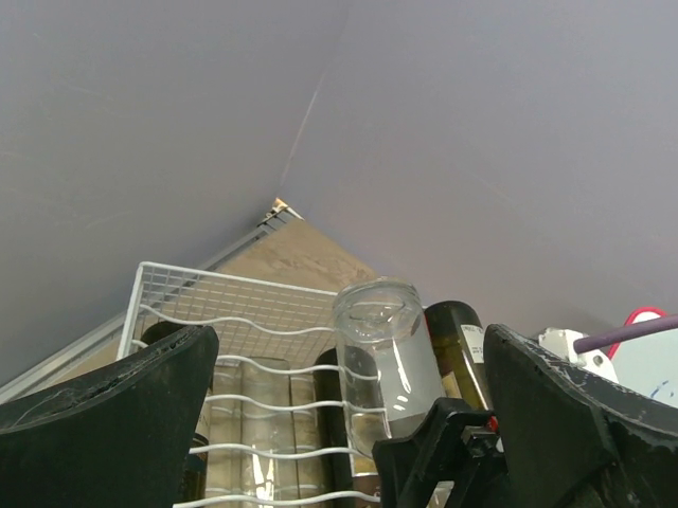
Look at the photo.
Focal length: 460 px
Seen from the camera, the point at (30, 25) lies at a depth of 29.8 centimeters.
The point at (145, 32) and the point at (592, 219) sit about 54.0 centimeters from each other.
The point at (417, 376) and the point at (30, 25) are 38.0 centimeters apart.
The point at (527, 478) sits 10.5 centimeters from the camera.
Seen from the camera, the point at (145, 32) lies at a depth of 37.2 centimeters.
The point at (592, 219) lies at roughly 57.1 centimeters from the camera.
